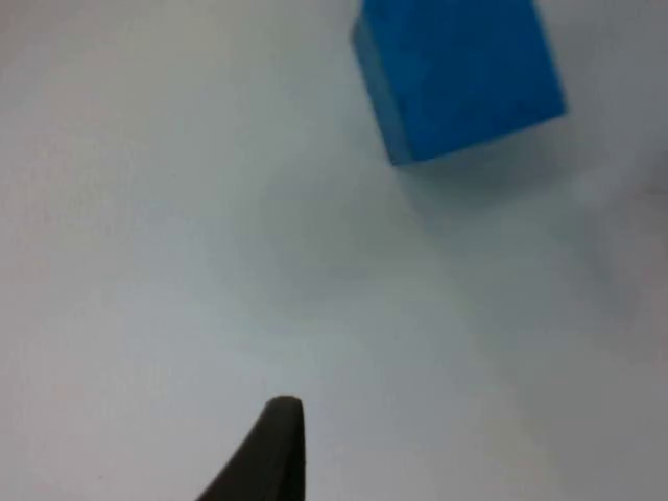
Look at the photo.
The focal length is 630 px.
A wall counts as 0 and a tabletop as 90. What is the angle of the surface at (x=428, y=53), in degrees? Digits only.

84

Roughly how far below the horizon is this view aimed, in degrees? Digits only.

84

